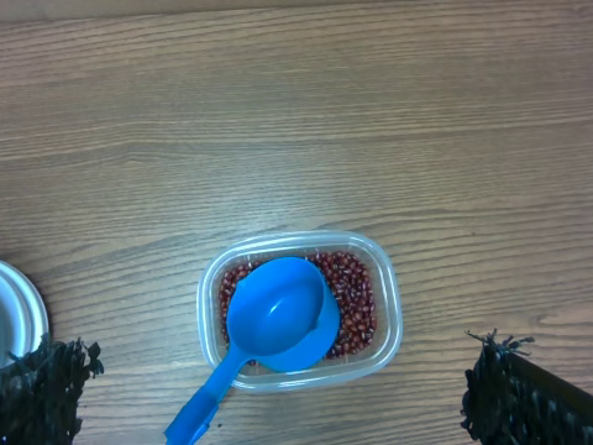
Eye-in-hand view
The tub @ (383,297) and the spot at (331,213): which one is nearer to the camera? The tub @ (383,297) is the nearer one.
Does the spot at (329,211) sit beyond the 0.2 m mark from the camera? yes
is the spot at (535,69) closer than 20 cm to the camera no
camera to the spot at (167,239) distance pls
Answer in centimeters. Close to 39.0 cm.
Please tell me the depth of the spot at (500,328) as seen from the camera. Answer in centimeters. The spot at (500,328) sits about 40.2 cm away.
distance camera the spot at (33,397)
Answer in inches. Looks like 3.0 in.
